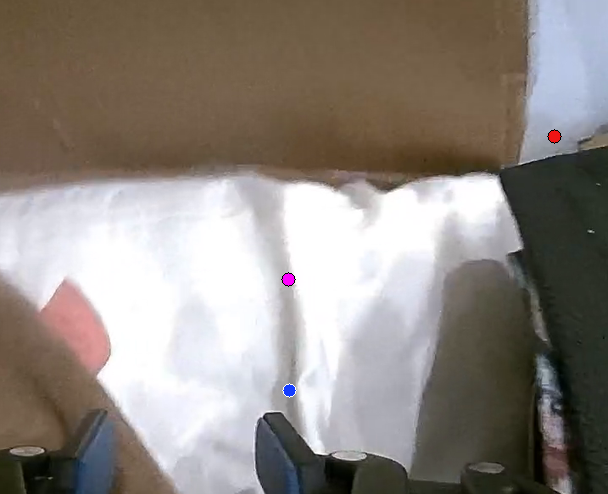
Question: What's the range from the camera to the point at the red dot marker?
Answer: roughly 0.263 metres

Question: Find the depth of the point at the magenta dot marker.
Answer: roughly 0.247 metres

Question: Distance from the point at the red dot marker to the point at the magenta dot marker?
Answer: roughly 0.133 metres

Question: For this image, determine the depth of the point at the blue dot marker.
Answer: roughly 0.225 metres

